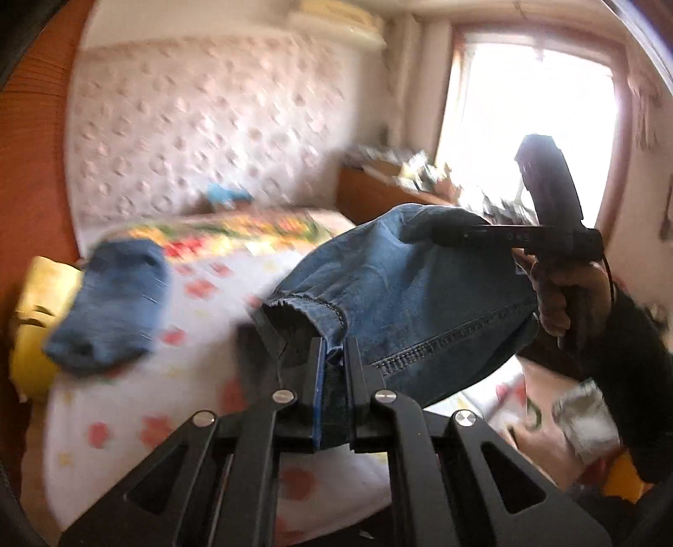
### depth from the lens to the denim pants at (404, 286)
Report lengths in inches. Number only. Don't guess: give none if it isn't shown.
6.7

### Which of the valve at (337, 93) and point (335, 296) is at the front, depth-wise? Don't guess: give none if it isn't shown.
none

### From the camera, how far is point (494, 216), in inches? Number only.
53.3

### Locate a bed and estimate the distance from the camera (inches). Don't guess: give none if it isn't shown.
(219, 295), 15.3 inches

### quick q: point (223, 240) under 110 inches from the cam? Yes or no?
Yes

